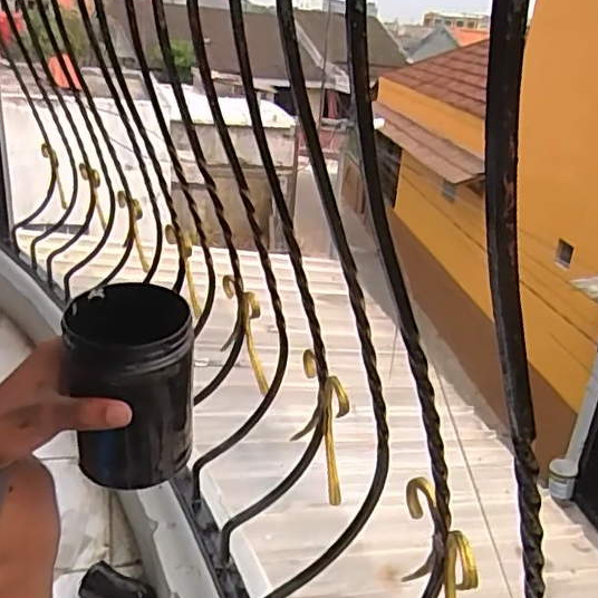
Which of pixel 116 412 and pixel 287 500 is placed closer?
pixel 116 412

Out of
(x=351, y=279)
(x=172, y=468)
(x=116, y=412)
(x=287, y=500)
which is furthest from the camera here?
(x=287, y=500)

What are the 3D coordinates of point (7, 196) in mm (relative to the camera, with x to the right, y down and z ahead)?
(-845, -295, 1881)

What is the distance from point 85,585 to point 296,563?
5.202ft

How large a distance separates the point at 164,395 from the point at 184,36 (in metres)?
0.74

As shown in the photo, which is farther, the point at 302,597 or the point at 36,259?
the point at 302,597

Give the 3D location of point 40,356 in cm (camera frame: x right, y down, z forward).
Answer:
(-18.9, 4.2, 47.2)

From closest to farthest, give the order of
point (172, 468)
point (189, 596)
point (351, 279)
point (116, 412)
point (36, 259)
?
point (116, 412) < point (172, 468) < point (351, 279) < point (189, 596) < point (36, 259)

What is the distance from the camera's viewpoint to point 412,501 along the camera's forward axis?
607 mm

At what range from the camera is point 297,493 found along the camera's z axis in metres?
2.68

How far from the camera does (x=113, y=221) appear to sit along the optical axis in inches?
56.66

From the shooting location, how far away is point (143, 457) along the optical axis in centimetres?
46.7

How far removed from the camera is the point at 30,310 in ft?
5.97

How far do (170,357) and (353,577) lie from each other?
6.921 ft

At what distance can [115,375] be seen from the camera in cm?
42.3

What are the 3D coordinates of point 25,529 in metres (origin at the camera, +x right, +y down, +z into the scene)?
(-0.206, 0.174, 0.485)

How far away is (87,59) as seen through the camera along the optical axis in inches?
50.39

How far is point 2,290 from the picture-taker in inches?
74.21

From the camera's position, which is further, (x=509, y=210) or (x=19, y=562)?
(x=19, y=562)

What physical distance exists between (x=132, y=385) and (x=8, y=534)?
15.6cm

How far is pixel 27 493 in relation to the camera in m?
0.49

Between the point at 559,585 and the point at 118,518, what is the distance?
208.8cm

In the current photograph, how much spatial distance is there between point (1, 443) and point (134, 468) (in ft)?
0.30
